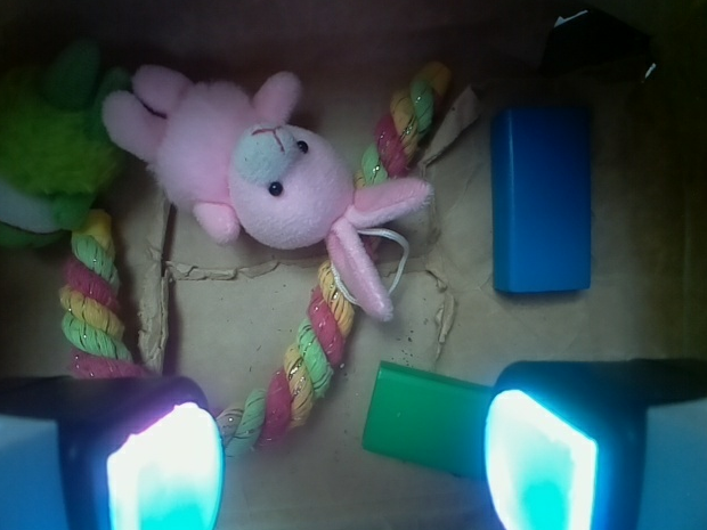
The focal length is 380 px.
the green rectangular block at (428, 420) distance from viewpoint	140 millimetres
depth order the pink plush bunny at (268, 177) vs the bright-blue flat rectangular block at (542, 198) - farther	the bright-blue flat rectangular block
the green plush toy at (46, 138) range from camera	115 millimetres
